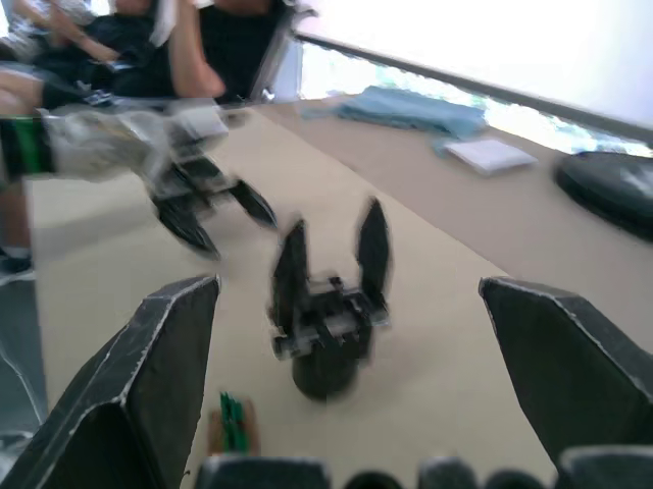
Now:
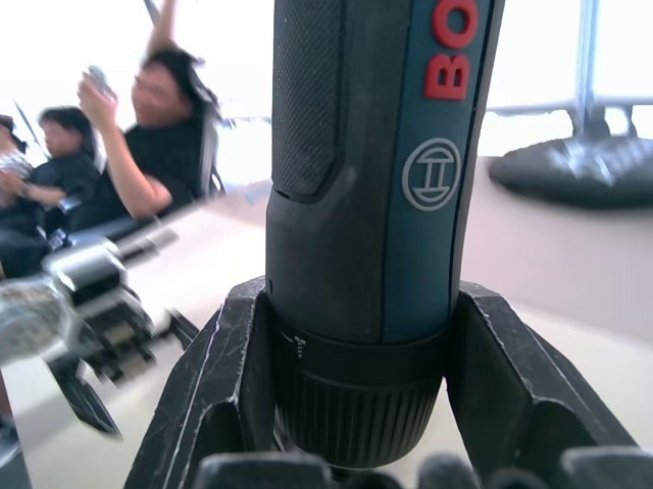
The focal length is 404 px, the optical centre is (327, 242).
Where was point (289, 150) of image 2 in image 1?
moved
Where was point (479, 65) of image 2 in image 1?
moved
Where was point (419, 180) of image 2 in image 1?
moved
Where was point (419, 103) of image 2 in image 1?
moved
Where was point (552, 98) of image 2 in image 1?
[642, 123]
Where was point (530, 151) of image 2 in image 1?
[603, 161]
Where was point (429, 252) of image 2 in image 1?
moved
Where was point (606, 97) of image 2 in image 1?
out of view
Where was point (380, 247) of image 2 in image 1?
moved
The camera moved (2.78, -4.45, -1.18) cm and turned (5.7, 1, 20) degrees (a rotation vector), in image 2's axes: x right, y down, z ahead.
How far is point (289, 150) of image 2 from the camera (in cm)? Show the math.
Match in image 1: it moved, so can't triangulate
Estimated depth ≈ 6.6 cm
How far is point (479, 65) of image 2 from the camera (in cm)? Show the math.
Match in image 1: it moved, so can't triangulate
Estimated depth ≈ 6.1 cm
